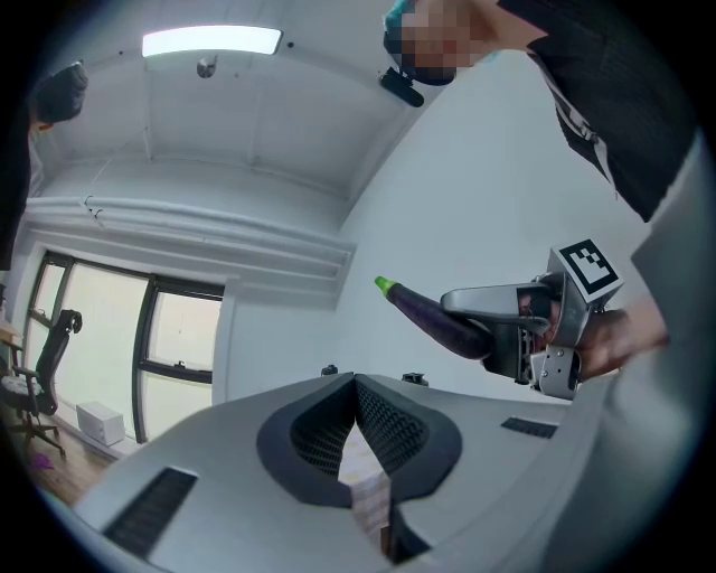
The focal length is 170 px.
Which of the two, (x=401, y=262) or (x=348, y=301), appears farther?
(x=348, y=301)

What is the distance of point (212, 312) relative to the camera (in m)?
1.33

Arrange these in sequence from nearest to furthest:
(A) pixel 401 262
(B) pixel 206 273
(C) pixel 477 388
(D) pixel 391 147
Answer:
(C) pixel 477 388
(A) pixel 401 262
(B) pixel 206 273
(D) pixel 391 147

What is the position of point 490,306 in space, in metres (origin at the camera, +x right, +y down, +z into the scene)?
(0.117, 0.018, 0.127)

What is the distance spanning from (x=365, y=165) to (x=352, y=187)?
338mm

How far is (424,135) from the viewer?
784 mm

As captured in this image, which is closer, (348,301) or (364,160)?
(348,301)

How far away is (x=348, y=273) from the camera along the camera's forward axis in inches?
58.92

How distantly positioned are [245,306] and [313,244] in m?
0.80

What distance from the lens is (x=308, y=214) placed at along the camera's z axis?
1.77m

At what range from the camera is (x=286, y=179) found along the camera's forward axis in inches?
70.39

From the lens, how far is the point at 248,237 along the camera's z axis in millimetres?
1170

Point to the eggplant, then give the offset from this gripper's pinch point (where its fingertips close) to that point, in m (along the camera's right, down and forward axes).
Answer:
(430,318), offset (0.067, -0.020, 0.057)

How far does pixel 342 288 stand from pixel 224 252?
1169mm

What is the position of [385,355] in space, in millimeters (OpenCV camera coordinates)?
(149, 386, 897)

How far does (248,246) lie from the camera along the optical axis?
1281 millimetres

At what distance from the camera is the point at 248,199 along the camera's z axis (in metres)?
1.47

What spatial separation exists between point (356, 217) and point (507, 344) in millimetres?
1561
